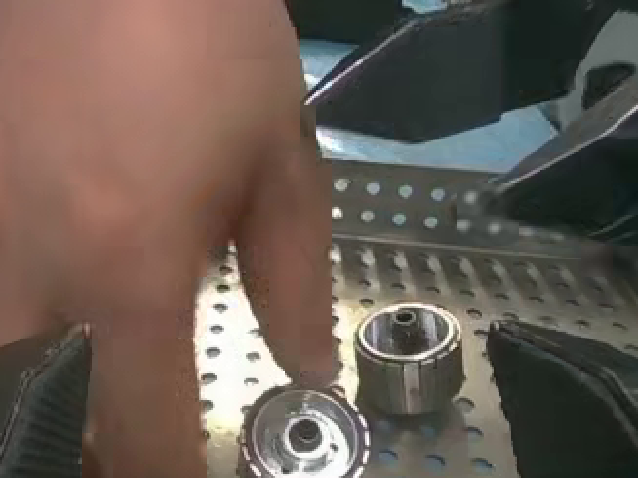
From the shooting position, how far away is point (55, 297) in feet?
0.42

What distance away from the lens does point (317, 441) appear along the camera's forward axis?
210 mm

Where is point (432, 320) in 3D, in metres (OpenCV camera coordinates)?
(0.036, 0.027, 0.258)

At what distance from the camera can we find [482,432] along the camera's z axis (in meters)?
0.25

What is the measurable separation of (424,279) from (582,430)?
0.25m

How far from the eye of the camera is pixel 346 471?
0.679ft

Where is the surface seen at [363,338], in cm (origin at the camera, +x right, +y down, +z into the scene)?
(1.4, 3.3, 25.8)

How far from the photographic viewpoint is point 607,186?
13.0 cm

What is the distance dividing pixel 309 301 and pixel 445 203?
0.648 ft

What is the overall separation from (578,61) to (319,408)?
0.11m

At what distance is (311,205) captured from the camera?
168 mm

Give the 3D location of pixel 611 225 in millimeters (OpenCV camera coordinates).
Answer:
(48, -2, 136)

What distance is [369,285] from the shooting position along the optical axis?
32.5 centimetres

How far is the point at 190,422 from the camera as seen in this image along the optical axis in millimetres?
142

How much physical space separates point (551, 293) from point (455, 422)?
101 millimetres

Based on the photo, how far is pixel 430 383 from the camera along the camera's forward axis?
25.2 centimetres
